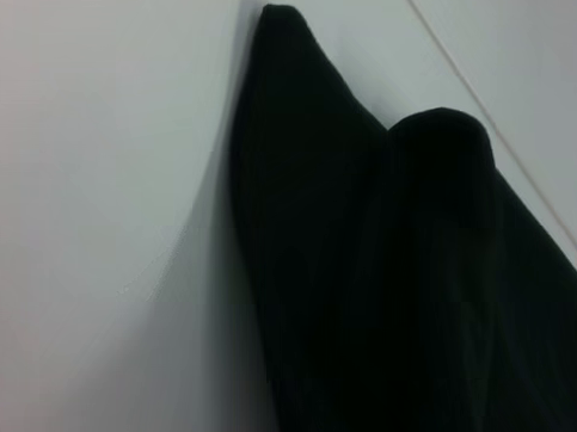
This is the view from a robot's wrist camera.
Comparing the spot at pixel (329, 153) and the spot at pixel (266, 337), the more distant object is the spot at pixel (329, 153).
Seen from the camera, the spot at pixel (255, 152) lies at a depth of 230 mm.
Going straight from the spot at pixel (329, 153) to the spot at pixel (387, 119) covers 59 mm.
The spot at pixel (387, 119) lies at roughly 310 mm from the camera.
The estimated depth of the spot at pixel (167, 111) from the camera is 207 mm.
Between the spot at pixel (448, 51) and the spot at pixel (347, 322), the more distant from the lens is the spot at pixel (448, 51).
